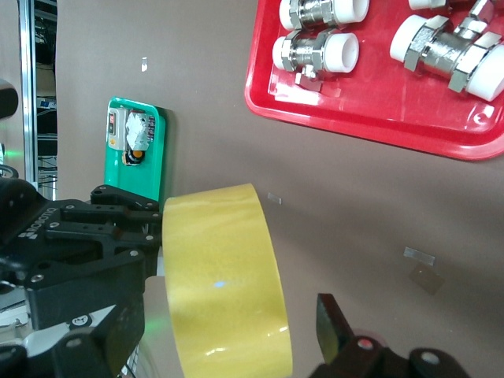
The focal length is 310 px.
Find the left/right offset of the red tray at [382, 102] relative to the tips of the gripper.
a: 15.9 cm to the right
b: 15.9 cm to the left
a
The red tray: still ahead of the fingertips after they advance 10 cm in the direction they face?
a: No
b: Yes
b
How far to the left or right of where the gripper is pointing is the tape at [228, 313]?
0.3 cm to the left
in the cam frame, jaws up or down toward the red tray
a: up
b: down
a
